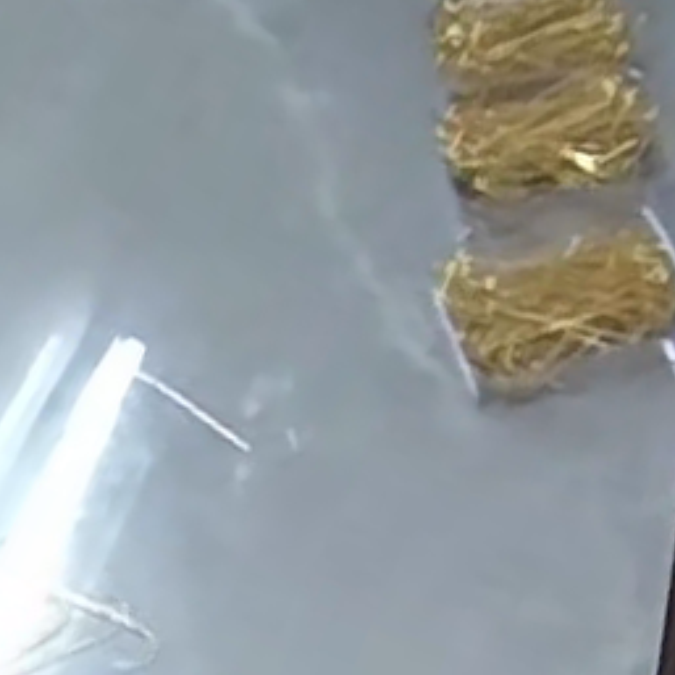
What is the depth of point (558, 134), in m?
0.566
